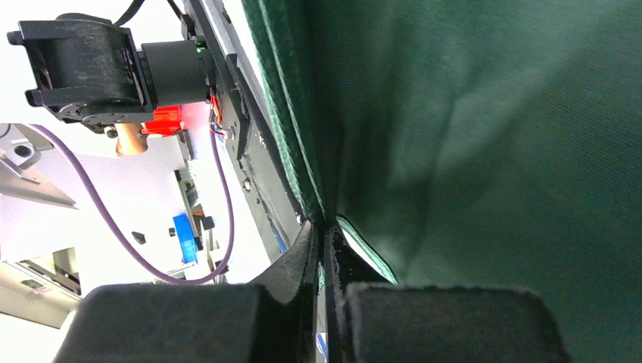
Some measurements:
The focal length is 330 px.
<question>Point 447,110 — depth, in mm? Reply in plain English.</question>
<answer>Seen from the camera, point 447,110 lies at a depth of 110 mm.</answer>
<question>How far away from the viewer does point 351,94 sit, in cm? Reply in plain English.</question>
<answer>Seen from the camera, point 351,94 lies at a depth of 14.9 cm.</answer>
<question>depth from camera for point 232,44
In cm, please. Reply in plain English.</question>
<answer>Point 232,44 has a depth from the camera of 29.8 cm.</answer>
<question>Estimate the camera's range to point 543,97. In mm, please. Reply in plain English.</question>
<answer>The depth of point 543,97 is 83 mm.</answer>
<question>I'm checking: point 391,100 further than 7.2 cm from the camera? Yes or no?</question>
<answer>yes</answer>
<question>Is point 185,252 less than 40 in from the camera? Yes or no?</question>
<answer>no</answer>
